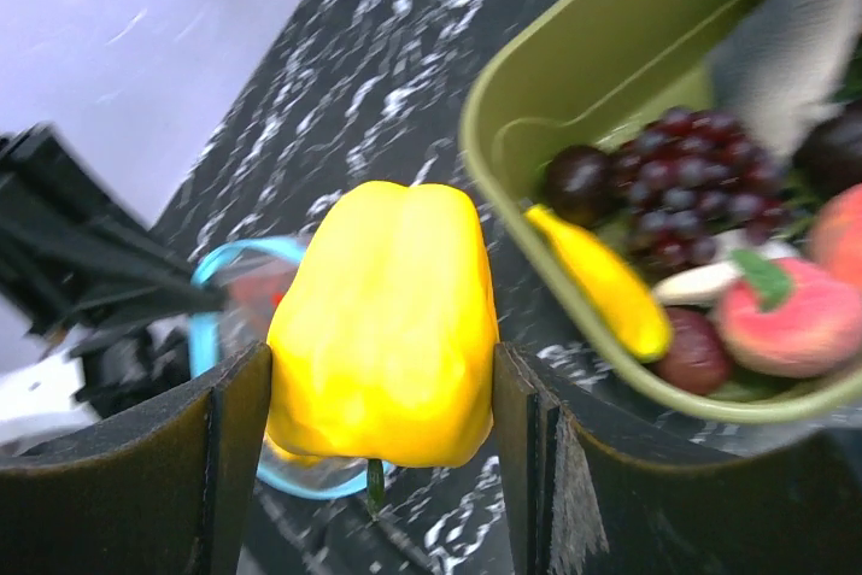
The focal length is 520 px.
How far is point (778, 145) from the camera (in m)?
0.343
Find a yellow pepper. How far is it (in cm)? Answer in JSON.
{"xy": [383, 334], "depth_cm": 13.6}
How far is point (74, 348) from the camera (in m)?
0.487
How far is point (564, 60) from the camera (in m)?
0.369
